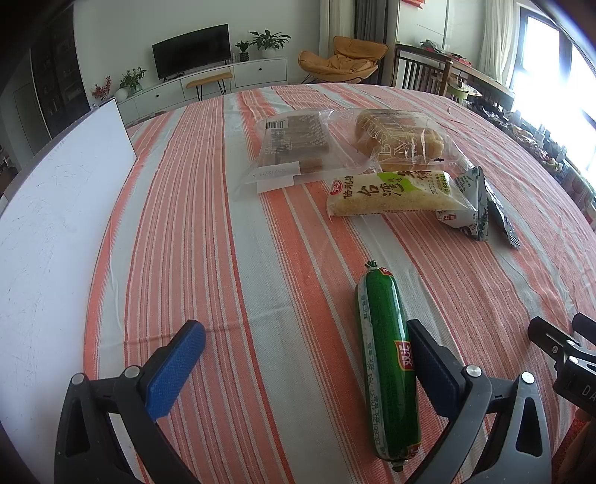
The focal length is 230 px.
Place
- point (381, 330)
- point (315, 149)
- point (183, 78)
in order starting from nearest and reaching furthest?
point (381, 330)
point (315, 149)
point (183, 78)

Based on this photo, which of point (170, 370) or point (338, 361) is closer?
point (170, 370)

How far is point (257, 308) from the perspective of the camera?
121 millimetres

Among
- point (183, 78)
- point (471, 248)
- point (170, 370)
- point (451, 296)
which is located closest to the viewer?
point (170, 370)

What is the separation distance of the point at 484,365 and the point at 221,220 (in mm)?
203

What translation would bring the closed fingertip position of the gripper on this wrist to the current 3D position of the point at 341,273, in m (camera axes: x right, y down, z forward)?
(0.024, -0.024, 0.002)

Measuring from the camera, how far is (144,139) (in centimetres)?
28.2

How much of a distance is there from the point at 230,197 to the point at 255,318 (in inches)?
4.11

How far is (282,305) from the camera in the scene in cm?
12.2

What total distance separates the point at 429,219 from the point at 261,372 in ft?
0.525

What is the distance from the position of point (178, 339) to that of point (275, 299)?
0.056 m

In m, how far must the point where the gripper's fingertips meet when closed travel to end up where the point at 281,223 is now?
0.064

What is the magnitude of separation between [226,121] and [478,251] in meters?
0.346

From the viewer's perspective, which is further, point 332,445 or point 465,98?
point 465,98

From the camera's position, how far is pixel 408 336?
9.1 cm

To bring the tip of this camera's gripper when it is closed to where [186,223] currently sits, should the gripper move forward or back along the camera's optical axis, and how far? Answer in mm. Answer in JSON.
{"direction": "forward", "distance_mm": 29}

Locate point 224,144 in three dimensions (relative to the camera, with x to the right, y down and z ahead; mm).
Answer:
(-88, -129, 233)

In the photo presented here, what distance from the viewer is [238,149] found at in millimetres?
224

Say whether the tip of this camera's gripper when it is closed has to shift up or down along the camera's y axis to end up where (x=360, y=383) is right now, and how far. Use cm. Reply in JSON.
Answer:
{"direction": "down", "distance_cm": 2.7}

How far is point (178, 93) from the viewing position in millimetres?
1782

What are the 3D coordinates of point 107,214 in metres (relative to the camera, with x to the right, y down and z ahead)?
(-0.194, -0.042, 0.167)

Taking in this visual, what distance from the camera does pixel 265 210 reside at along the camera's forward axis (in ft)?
0.540

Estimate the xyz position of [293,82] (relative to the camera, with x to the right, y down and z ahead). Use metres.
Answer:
(-0.086, -2.026, 2.119)

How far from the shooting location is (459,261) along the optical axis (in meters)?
0.137

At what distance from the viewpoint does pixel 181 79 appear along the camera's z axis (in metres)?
1.666

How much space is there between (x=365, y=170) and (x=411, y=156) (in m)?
0.046

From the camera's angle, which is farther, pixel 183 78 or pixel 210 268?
pixel 183 78
